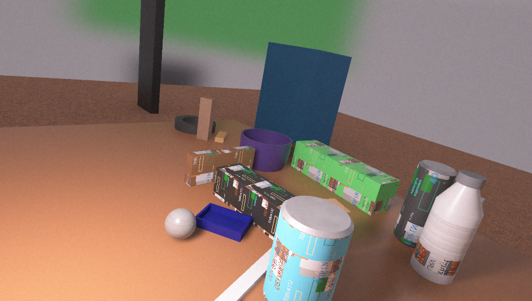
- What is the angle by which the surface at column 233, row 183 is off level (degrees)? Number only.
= 89
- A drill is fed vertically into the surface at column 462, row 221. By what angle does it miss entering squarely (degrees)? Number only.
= 90
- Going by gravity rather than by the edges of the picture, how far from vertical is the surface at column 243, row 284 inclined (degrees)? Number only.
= 90
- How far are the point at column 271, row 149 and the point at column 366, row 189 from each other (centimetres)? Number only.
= 20.6
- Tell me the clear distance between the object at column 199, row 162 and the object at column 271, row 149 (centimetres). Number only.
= 1.3
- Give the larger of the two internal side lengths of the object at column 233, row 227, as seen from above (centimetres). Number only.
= 6.6
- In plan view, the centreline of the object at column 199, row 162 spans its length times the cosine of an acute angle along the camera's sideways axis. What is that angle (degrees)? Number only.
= 43
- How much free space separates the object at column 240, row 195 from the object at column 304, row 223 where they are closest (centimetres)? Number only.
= 5.1
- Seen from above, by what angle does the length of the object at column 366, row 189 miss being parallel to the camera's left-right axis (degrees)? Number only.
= 54
